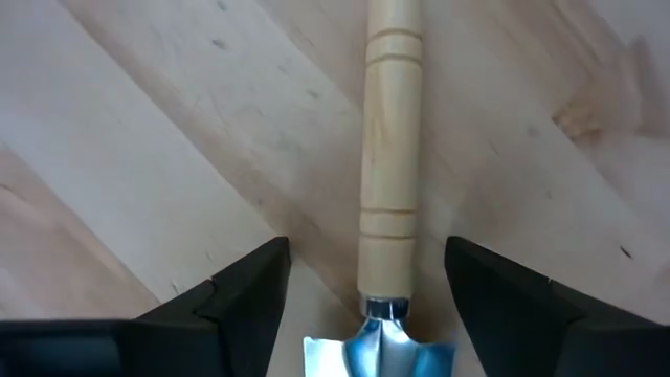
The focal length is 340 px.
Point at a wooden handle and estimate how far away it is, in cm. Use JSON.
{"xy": [392, 110], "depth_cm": 8.8}
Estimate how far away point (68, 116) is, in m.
0.099
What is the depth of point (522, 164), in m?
0.102
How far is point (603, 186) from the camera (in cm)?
10.3
